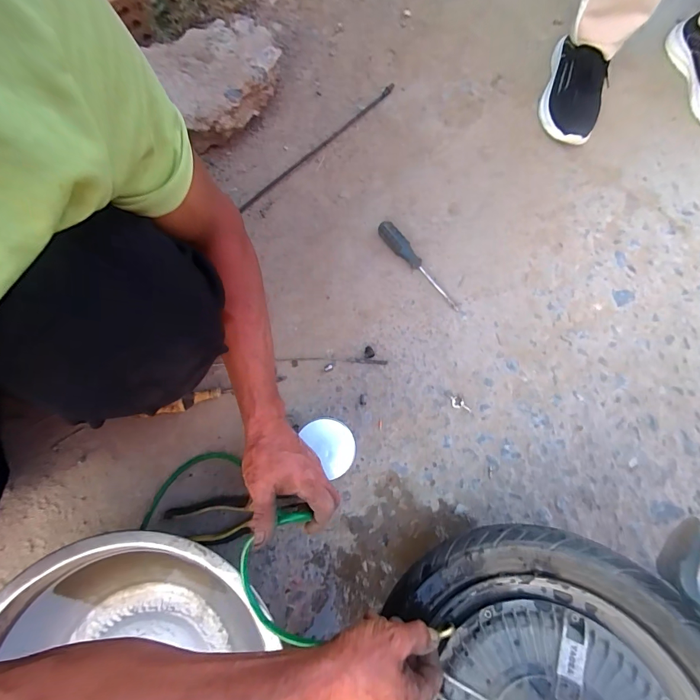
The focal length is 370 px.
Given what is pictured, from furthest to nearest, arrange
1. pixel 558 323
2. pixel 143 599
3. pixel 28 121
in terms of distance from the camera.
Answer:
pixel 558 323, pixel 143 599, pixel 28 121

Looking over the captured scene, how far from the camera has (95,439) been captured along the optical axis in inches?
22.00

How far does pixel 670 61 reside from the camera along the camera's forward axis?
744 mm

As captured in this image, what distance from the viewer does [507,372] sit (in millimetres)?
592

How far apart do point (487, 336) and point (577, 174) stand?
36.2cm

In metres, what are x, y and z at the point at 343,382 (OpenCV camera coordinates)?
(-0.011, 0.050, 0.582)

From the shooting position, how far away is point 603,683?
0.33 m

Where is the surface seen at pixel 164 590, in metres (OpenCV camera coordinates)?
(-0.242, 0.314, 0.490)

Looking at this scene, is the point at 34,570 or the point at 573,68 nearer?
the point at 34,570

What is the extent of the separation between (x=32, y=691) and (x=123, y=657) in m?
0.05

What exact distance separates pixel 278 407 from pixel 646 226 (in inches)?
27.81

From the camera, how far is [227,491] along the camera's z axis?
0.54 meters

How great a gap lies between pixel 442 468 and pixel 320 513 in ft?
0.74

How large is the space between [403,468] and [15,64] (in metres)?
0.54

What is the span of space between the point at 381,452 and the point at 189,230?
396 millimetres

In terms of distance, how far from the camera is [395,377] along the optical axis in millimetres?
588

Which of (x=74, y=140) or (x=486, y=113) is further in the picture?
(x=486, y=113)

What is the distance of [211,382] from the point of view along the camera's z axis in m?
0.58

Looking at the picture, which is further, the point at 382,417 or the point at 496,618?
the point at 382,417

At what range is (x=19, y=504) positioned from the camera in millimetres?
534

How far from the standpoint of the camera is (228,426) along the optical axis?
0.56 m

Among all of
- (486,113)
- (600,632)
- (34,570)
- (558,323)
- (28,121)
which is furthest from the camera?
(486,113)

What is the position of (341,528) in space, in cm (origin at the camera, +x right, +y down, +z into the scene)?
(-1.2, 25.6, 53.5)
